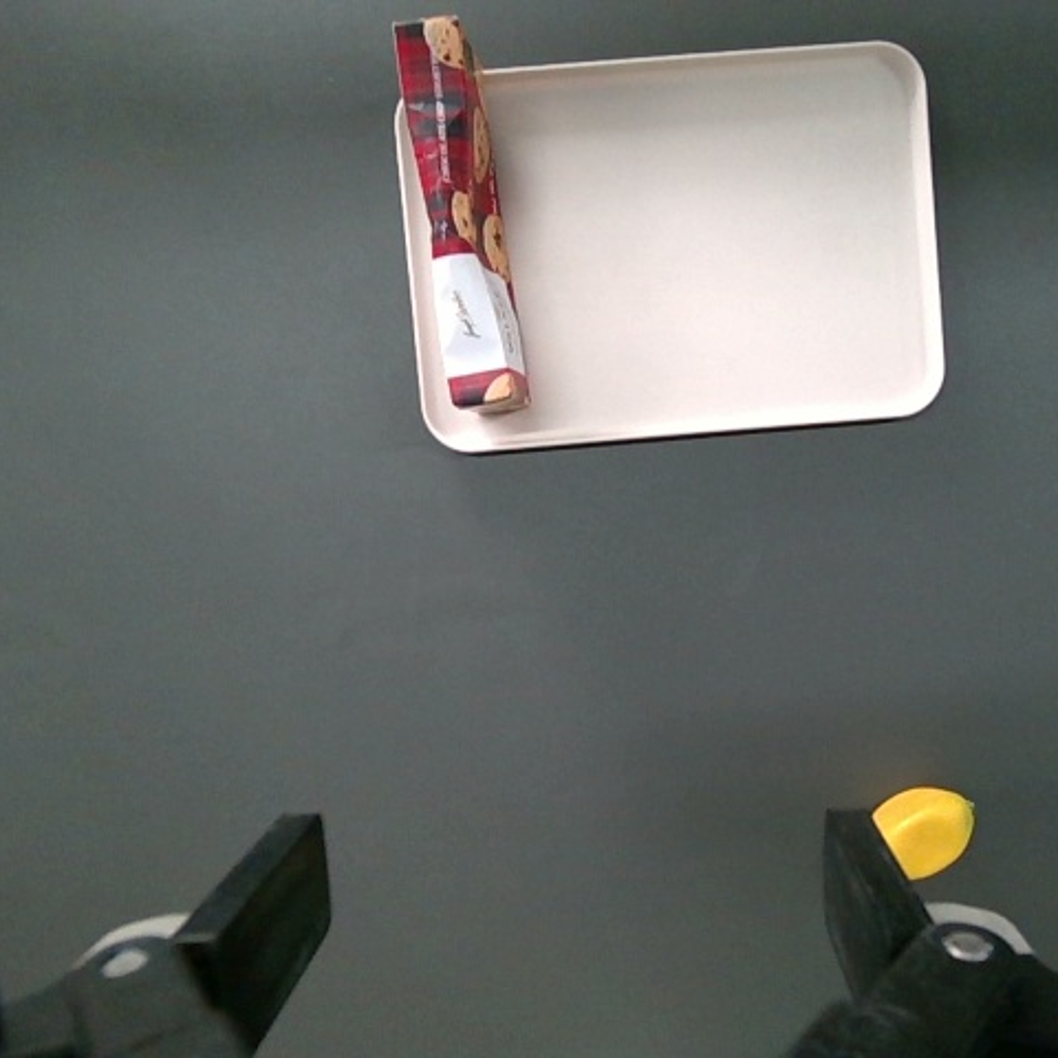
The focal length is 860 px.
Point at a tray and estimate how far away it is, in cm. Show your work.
Pixel: (737, 241)
Opposite edges: (409, 267), (936, 224)
Apparent span = √((936 − 409)² + (267 − 224)²) = 529 px
Physical span ≈ 37.3 cm
Depth = focal length × physical span ÷ apparent span = 860 × 37.3 ÷ 529 = 60.6 cm
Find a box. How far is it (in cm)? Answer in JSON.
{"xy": [466, 210], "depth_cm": 54.3}
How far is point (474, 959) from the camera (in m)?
0.635
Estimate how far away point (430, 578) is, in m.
0.615
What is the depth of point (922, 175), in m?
0.598
